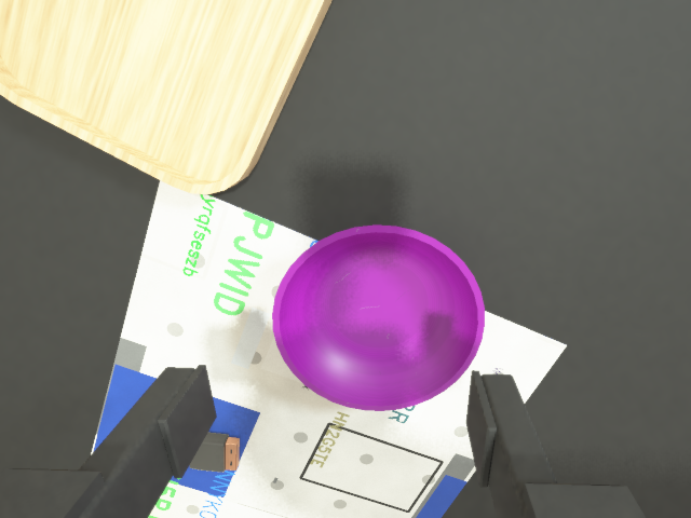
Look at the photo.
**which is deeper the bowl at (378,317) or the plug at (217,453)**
The plug.

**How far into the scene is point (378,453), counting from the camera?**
Around 8.9 inches.

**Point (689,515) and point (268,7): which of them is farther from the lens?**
Point (689,515).

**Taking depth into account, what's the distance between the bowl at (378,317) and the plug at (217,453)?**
Around 4.8 inches.

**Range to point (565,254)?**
Around 6.8 inches.

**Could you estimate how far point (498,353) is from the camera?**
Around 7.7 inches.

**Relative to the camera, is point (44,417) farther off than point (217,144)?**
Yes.

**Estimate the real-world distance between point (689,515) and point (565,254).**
Around 8.4 inches.

